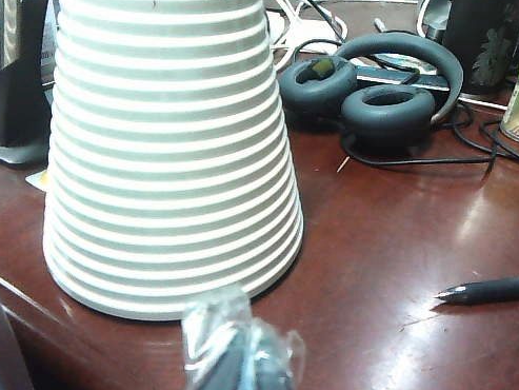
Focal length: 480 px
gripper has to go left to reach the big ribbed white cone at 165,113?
yep
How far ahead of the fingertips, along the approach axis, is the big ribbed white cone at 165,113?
14.9 cm
